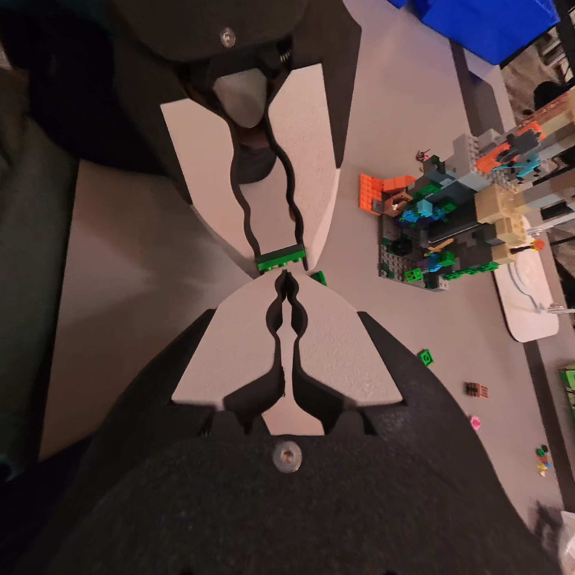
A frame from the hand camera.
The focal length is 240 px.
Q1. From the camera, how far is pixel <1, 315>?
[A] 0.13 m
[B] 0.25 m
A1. A

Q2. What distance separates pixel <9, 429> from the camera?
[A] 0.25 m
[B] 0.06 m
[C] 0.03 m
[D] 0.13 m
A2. D

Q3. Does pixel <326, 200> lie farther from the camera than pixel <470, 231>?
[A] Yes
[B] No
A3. B

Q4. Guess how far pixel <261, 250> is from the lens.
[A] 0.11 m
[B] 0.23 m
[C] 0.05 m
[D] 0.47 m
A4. B

